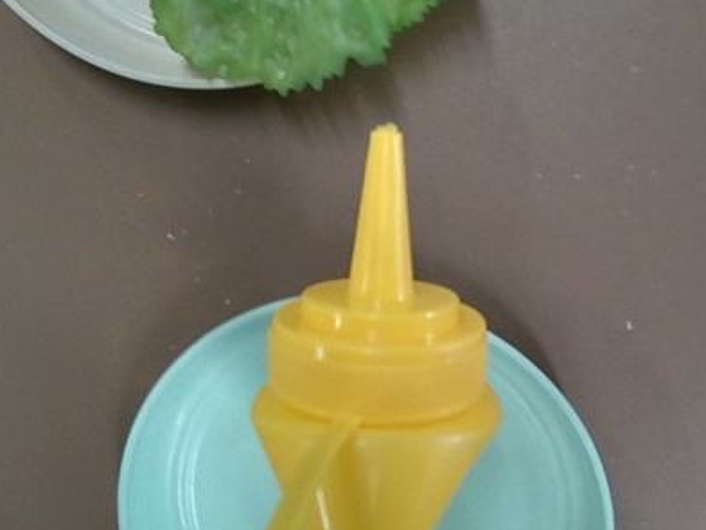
Question: How far does point (x=26, y=61) lie from the point of view of this shot?
Answer: 11.7 inches

Question: Point (x=665, y=167): less than 20 inches from camera?
Answer: yes

Question: Find which of point (x=182, y=282) and point (x=557, y=42) lies farther from the camera.
Answer: point (x=182, y=282)

Question: Distance between the mint-green plate at (x=189, y=489) and point (x=665, y=167) please
Answer: 9.2 inches

Question: The mint-green plate at (x=189, y=489) — depth?
Answer: 11.8 inches

Question: What's the camera's distance to point (x=317, y=175)?
Answer: 11.0 inches

